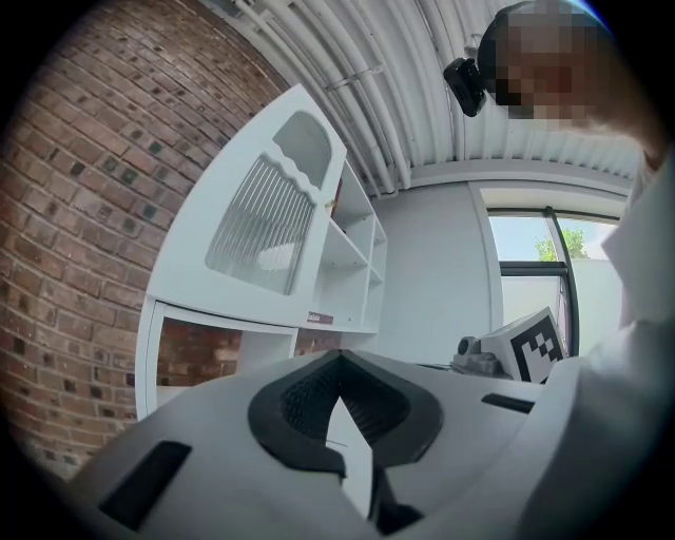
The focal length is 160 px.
If I'm looking through this camera, how far away is pixel column 286, row 211? (Unit: cm)
32.3 cm
hey which is further back, pixel column 463, row 334 or pixel column 467, row 258
pixel column 467, row 258
which of pixel column 208, row 305 and pixel column 366, row 122 does the camera see from farther away
pixel column 366, row 122
Depth reading at pixel column 386, row 129? (Unit: cm)
83.9 cm
What's the length of the vector from pixel column 286, row 211 to pixel column 467, row 258? (Unit: cm)
132.2 cm
Report the depth value at pixel column 409, row 372. (Unit: cm)
7.2 cm
Please compute the straight-line distance between pixel column 386, row 129 and pixel column 409, row 372. (Unit: cm)
129.8 cm
